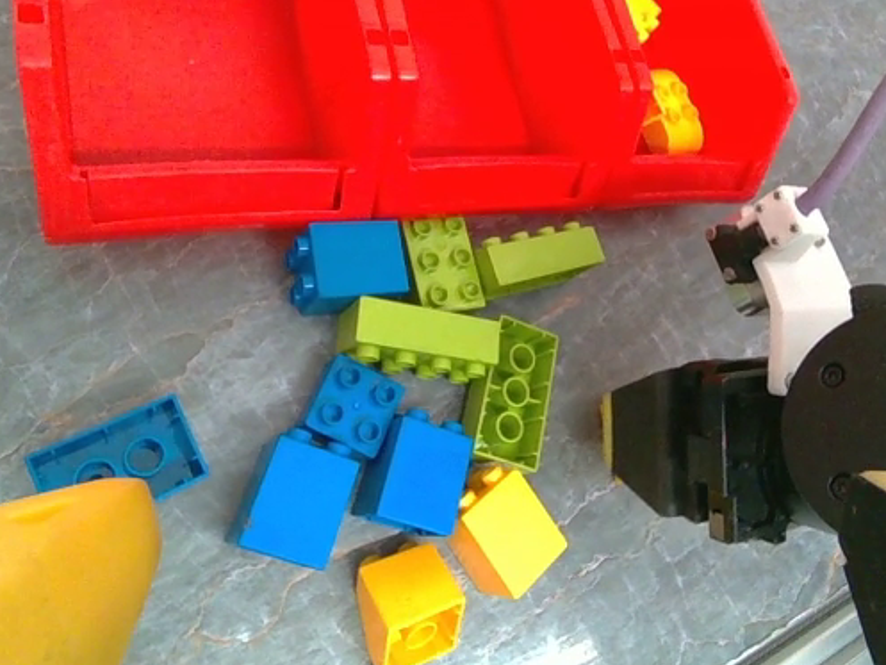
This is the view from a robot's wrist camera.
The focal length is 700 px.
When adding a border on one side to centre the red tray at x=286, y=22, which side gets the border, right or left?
left
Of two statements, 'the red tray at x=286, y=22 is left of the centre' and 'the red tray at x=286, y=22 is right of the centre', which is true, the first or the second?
the first
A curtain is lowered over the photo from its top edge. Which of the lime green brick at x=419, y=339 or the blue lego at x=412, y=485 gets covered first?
the lime green brick
